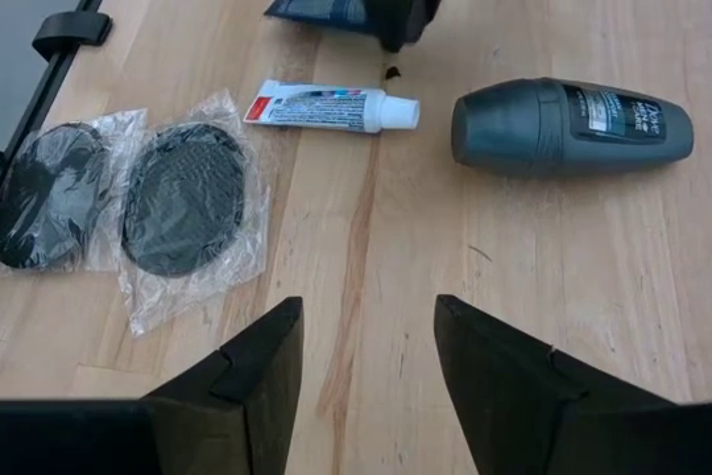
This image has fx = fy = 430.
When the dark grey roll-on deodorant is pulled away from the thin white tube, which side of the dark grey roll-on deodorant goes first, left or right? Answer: right
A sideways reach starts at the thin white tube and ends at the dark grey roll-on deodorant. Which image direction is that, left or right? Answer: right
